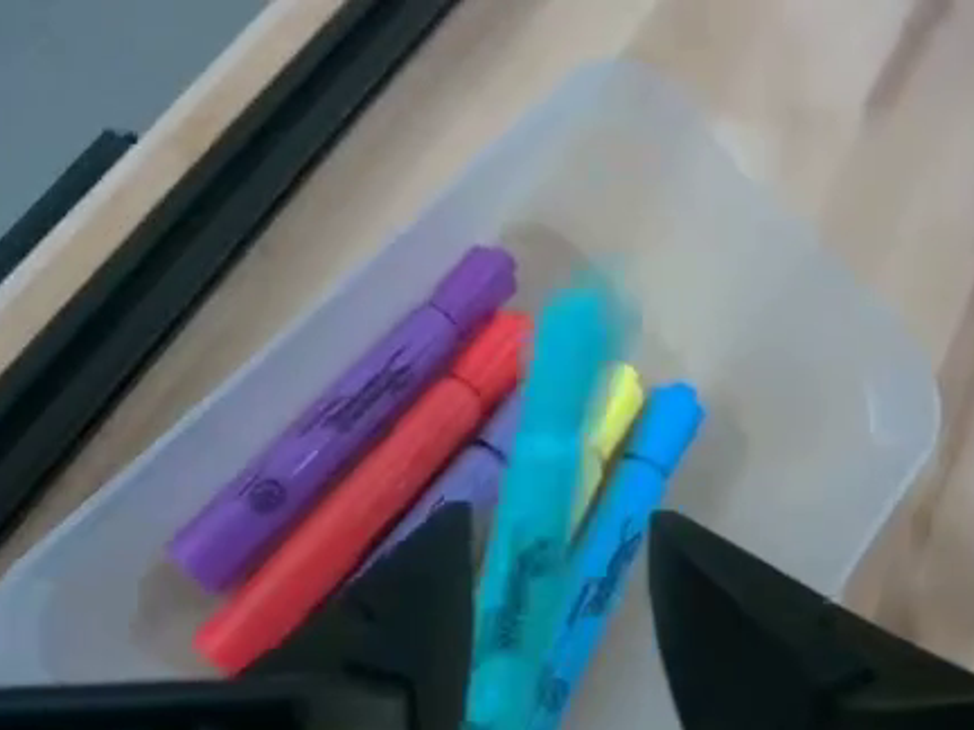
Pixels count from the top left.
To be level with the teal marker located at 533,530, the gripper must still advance 6.1cm.
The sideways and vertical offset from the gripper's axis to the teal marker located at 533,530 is 0.3cm left and 3.2cm down.
